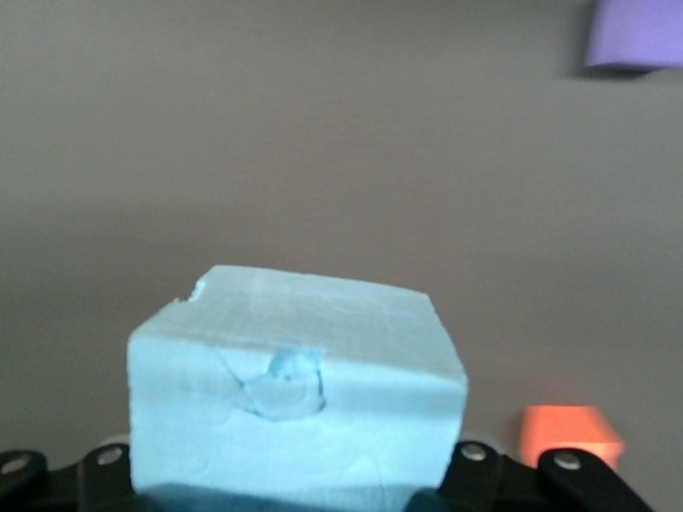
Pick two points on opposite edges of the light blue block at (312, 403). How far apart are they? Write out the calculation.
Real span ≈ 5.7 cm
Opposite edges: (130, 403), (463, 403)
Span in the image = 463 − 130 = 333 px
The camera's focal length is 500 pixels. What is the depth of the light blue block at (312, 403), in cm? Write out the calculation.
Distance = focal length × real span ÷ span in the image = 500 × 5.7 ÷ 333 = 8.6 cm
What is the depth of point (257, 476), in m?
0.088
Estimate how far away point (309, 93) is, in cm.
46.4
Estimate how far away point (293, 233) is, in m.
0.501
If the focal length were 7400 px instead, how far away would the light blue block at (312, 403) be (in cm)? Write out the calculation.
Distance = focal length × real span ÷ span in the image = 7400 × 5.7 ÷ 333 = 126.7 cm
